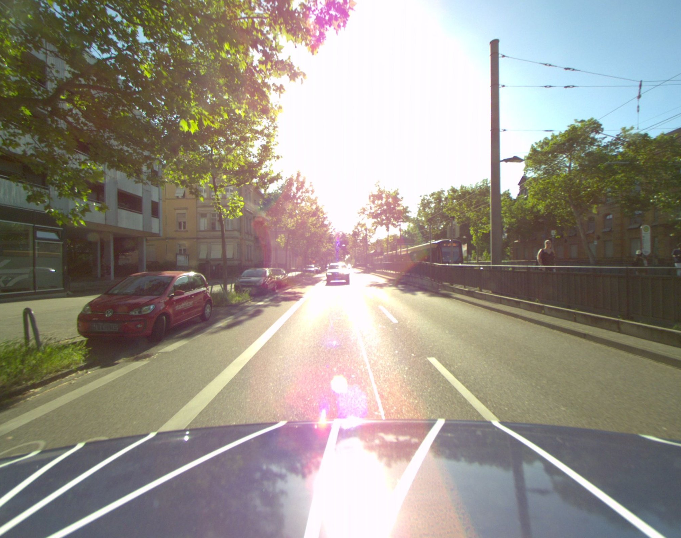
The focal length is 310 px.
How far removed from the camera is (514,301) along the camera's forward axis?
29.6 ft

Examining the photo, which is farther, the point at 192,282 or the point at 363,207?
the point at 363,207

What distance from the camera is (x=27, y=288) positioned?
1342 centimetres

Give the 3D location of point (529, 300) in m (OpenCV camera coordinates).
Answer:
(5.00, 0.84, 8.18)

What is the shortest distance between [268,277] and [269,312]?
631 cm

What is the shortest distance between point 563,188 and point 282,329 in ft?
117

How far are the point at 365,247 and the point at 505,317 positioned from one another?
63.1m

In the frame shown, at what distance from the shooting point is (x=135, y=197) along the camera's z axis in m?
25.6

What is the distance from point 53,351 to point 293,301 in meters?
9.64

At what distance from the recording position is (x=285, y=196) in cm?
2682

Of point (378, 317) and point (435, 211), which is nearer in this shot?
point (378, 317)

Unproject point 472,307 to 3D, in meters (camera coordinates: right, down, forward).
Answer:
(4.39, 1.28, 10.29)

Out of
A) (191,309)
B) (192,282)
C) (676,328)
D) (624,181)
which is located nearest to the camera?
(676,328)

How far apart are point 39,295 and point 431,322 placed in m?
17.2

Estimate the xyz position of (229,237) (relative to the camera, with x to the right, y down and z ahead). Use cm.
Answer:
(-1448, -407, 3970)

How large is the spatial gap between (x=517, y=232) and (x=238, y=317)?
56941mm

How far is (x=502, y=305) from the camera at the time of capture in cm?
931

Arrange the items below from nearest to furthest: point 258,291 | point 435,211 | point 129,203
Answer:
1. point 258,291
2. point 129,203
3. point 435,211

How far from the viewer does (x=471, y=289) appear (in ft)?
38.8

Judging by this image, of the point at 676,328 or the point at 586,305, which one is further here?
the point at 586,305

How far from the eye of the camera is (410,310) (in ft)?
34.2

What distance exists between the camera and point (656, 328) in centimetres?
495

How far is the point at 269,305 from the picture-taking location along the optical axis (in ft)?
43.7
